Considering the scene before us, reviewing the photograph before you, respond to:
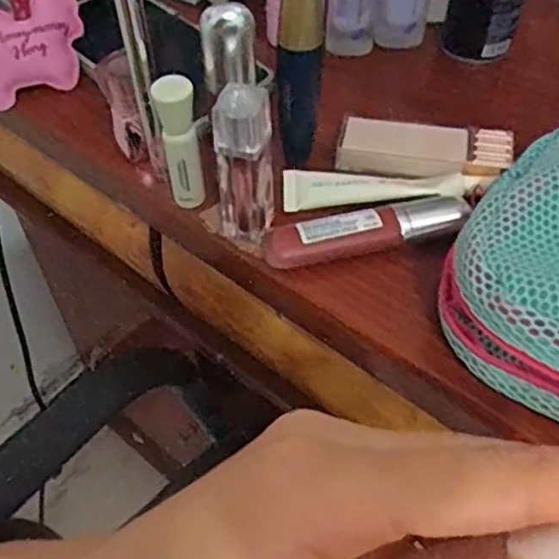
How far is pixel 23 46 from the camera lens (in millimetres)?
395

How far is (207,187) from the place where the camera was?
1.139 ft

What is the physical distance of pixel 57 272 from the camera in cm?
74.1

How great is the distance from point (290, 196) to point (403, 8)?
15.5cm

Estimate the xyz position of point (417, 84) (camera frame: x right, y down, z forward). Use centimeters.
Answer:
(9.2, -13.2, 45.3)

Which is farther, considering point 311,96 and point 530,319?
point 311,96

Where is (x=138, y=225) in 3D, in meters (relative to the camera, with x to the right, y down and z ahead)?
(-0.098, -0.038, 0.450)

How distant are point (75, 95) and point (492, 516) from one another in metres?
0.375

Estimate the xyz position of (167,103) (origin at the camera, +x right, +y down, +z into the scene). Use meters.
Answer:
(-0.051, -0.080, 0.296)

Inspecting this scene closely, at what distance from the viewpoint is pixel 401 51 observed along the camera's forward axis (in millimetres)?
440

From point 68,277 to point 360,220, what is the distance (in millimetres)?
516

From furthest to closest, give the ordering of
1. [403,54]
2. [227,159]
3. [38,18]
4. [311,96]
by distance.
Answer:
[403,54] → [38,18] → [311,96] → [227,159]

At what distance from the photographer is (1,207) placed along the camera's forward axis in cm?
63.5

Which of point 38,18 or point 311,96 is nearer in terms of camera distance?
point 311,96

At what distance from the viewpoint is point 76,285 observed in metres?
0.765

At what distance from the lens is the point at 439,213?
1.085 ft

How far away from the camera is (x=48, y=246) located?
27.89 inches

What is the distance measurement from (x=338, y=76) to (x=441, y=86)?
0.071 metres

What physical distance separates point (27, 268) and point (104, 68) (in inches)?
17.13

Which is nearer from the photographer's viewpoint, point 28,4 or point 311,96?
point 311,96

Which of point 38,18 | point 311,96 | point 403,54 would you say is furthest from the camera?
point 403,54

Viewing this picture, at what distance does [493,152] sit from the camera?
0.354 m

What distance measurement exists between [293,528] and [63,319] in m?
0.715
